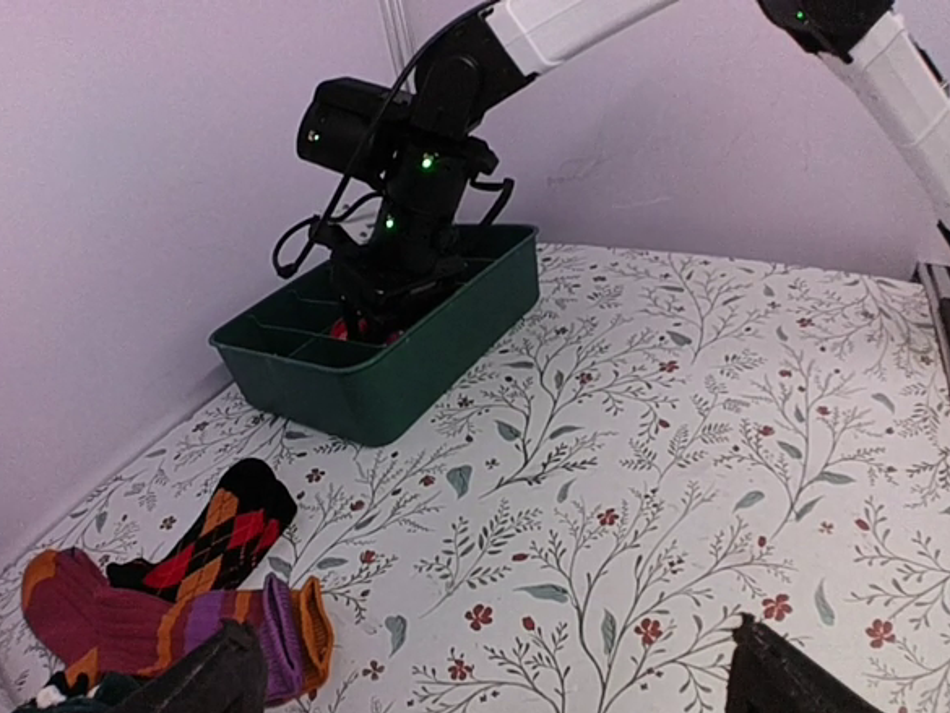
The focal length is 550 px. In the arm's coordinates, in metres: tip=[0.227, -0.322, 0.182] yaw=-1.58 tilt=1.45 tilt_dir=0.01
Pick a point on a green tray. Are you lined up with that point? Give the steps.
Green tray: at (361, 393)
Where the gripper would land if lowered vertically: below the picture
Offset right in the picture ≈ -0.121 m
Offset up in the picture ≈ 0.289 m
Picture right, in the arm's axes = (cos(yaw), sin(yaw)) = (cos(-1.58), sin(-1.58)) = (-0.009, -1.000)
Picture up, in the arm's axes = (-sin(yaw), cos(yaw)) = (1.000, -0.009)
Move = offset right × picture right + offset up × picture up = -0.121 × (-0.009, -1.000) + 0.289 × (1.000, -0.009) = (0.290, 0.118) m
Goal = tip + move = (0.227, -0.322) + (0.290, 0.118) = (0.517, -0.204) m
Distance to move = √(0.290² + 0.118²) = 0.313 m
Lined up (within 0.02 m)? 0.313 ≥ 0.02, so no
